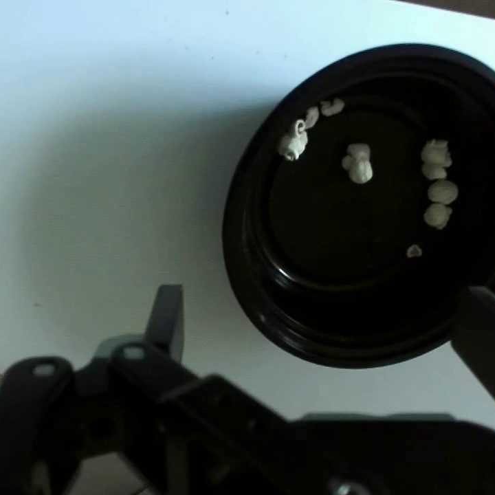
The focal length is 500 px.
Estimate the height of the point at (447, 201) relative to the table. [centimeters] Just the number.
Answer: 1.6
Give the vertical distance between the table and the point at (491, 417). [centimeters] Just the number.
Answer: 0.0
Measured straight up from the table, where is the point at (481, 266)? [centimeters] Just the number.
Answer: 4.2
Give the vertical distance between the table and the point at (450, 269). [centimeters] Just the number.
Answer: 2.6
